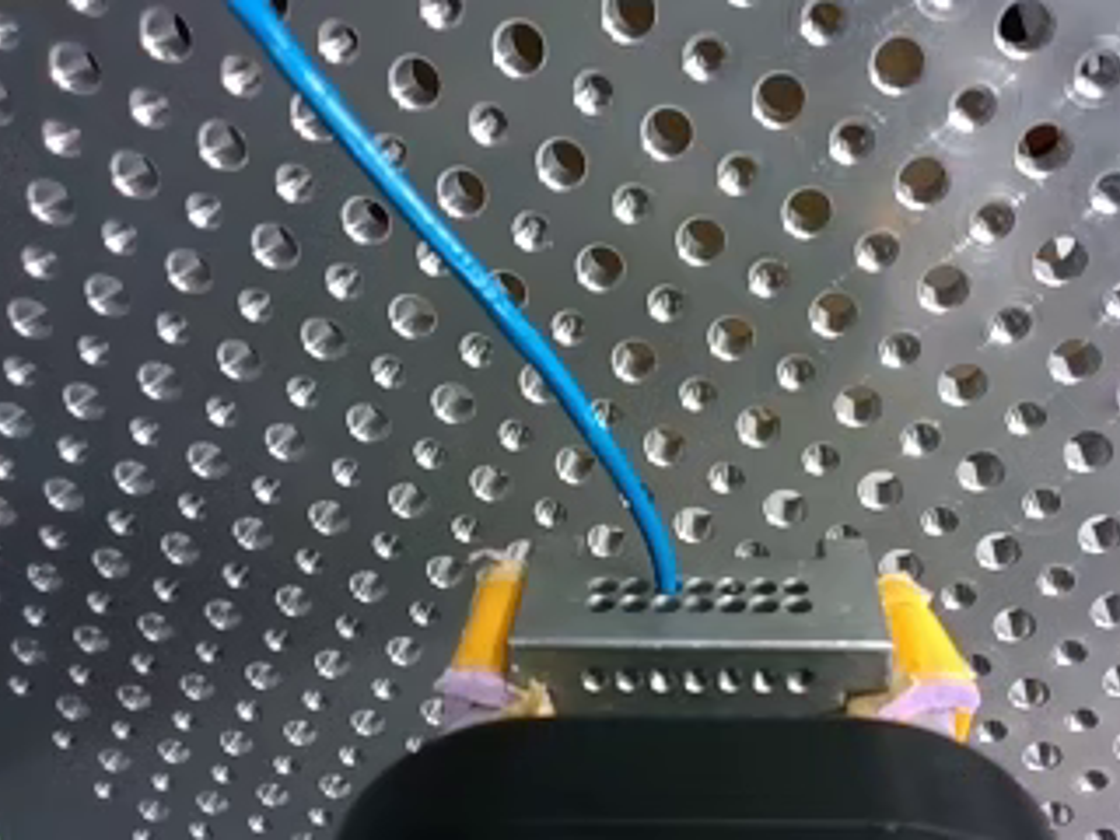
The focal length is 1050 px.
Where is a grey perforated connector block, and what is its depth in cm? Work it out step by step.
Location: (747, 645)
Edges: (511, 645), (882, 623)
Size in the image = √((882 - 511)² + (645 - 623)²) = 372 px
Real size ≈ 3.9 cm
Depth = focal length · real size / size in the image = 1050 · 3.9 / 372 = 11.0 cm
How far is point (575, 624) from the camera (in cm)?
11.2
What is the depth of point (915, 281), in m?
0.190
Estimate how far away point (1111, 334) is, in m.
0.191
